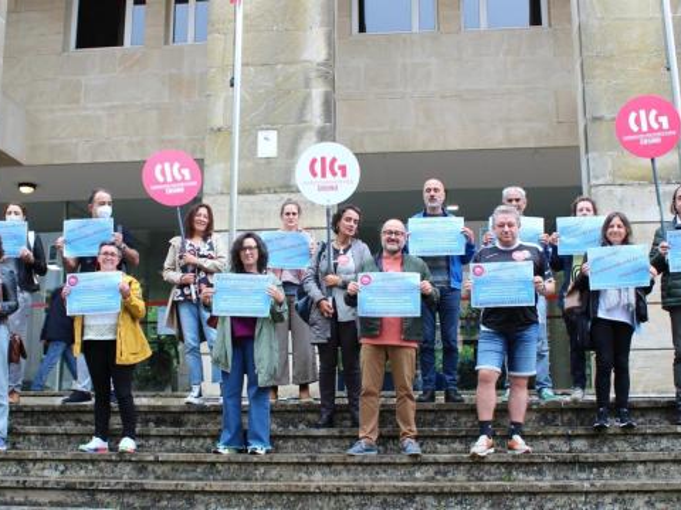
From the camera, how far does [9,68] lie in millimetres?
17625

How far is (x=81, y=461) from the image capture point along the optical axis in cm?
800

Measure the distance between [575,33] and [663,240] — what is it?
458cm

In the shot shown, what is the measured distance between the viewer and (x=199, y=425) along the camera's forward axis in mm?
9036

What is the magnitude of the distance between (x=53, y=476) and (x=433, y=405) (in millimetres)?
3414

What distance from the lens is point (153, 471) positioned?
785 cm

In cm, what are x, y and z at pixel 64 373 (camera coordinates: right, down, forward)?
(-513, 220, 1758)

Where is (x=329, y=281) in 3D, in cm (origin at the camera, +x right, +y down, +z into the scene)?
(-10, 23, 850)

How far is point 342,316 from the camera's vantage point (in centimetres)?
858

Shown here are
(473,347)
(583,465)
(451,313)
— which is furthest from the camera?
(473,347)

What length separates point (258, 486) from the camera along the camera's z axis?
24.0 feet

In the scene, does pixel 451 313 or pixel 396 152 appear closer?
pixel 451 313

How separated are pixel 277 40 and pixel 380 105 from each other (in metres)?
4.24

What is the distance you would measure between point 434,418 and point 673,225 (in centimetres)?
282

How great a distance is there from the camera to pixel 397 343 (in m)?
8.00

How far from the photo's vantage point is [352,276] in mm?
8637

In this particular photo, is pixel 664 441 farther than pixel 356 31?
No

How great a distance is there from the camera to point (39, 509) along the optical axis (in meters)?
7.29

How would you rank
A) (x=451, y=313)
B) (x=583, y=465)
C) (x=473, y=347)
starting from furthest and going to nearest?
(x=473, y=347), (x=451, y=313), (x=583, y=465)

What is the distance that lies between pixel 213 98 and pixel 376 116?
456cm

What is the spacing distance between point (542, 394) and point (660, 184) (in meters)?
3.85

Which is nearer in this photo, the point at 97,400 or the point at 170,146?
the point at 97,400

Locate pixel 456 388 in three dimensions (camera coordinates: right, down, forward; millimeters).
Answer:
(1100, 1276, 9080)
